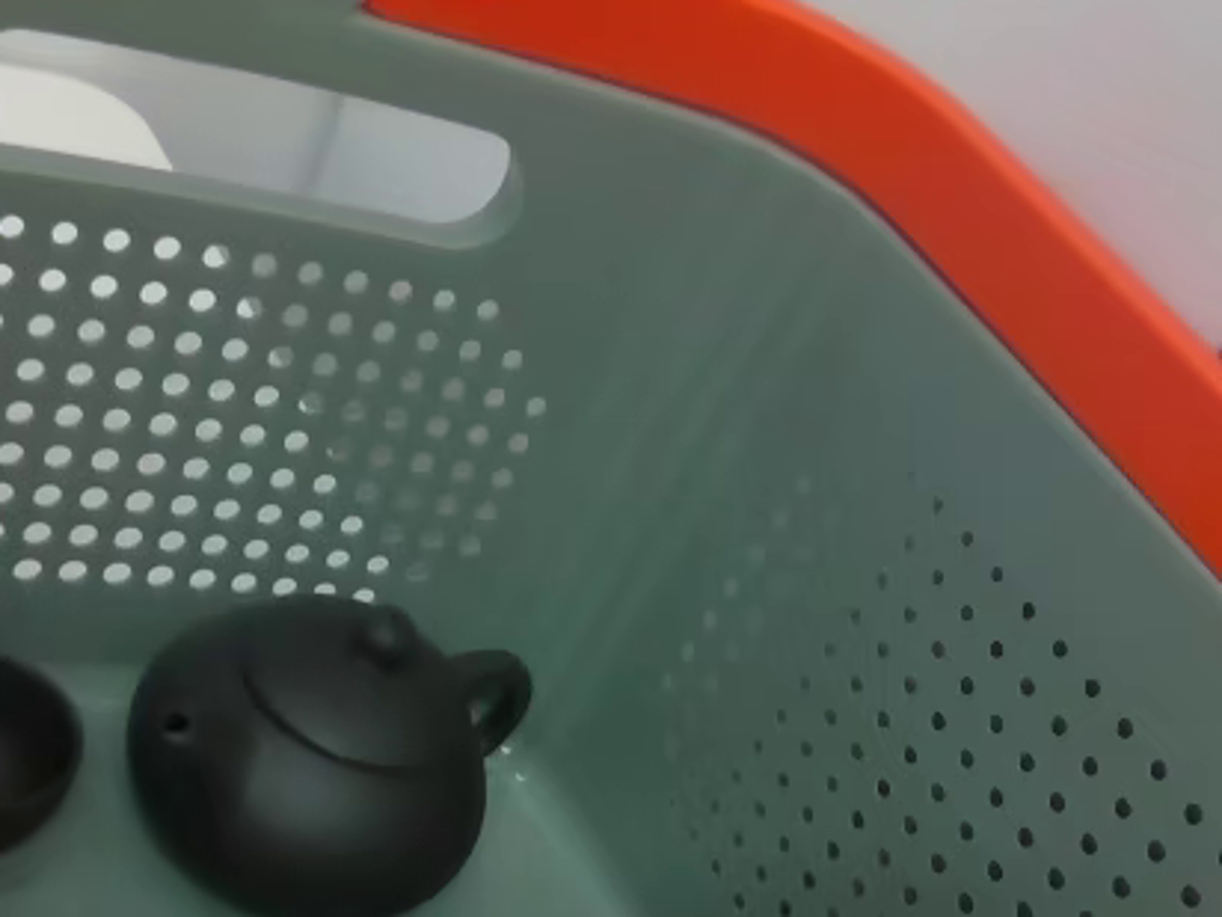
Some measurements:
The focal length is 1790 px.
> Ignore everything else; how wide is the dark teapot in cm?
about 8.1 centimeters
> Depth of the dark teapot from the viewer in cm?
about 37.2 centimeters
